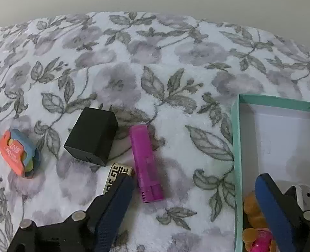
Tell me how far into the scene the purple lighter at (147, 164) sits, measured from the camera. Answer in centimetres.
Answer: roughly 18.5 cm
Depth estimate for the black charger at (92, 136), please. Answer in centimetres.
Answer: roughly 18.3 cm
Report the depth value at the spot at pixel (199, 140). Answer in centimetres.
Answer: roughly 20.2 cm
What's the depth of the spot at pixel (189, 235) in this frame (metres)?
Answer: roughly 0.157 m
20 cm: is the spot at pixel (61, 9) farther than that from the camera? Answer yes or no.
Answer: yes
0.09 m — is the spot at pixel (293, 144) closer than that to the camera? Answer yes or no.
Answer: no
